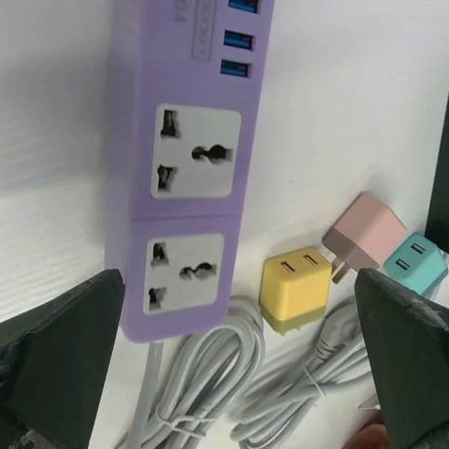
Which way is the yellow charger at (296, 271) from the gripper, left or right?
Confirmed: right.
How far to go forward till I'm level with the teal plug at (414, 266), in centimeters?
Approx. 9.6 centimeters.
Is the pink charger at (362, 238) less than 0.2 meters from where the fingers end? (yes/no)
Yes
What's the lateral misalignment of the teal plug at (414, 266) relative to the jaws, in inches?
About 5.4 inches to the right, I think.
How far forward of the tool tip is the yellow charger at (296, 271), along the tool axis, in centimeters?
5.7 centimeters in the pointing direction.
